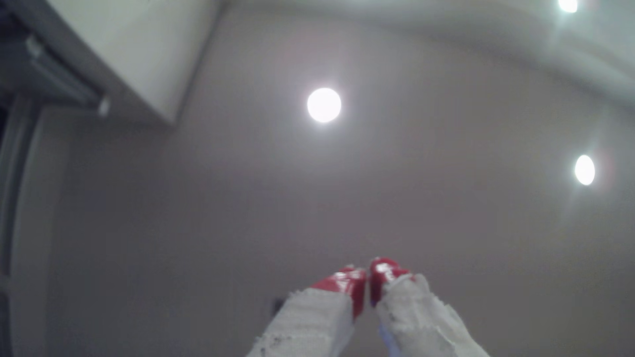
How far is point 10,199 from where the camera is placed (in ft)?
1.96

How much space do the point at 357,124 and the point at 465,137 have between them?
224 millimetres

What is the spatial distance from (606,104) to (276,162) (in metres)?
0.85

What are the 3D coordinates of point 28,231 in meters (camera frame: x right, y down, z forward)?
(-0.700, 0.104, 0.665)

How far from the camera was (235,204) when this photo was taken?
2.490 ft

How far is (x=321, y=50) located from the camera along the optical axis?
80.8 cm

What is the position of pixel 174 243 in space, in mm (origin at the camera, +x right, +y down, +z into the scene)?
(-313, 112, 743)

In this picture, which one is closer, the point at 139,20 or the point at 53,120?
the point at 139,20

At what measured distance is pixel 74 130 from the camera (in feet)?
2.56

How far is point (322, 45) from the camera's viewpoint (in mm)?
810

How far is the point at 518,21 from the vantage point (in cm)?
71.7

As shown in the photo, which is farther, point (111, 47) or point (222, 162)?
point (222, 162)

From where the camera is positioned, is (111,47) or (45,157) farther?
(45,157)

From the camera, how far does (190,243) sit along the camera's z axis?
0.74 m

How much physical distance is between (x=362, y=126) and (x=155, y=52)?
16.52 inches

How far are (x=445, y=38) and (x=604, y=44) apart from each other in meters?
0.41

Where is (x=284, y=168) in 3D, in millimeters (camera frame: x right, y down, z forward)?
(-93, -35, 772)

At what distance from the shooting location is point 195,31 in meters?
0.71

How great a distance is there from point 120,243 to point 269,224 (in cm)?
32.9

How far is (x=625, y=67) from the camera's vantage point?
2.335 ft

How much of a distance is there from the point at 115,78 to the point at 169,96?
168 mm
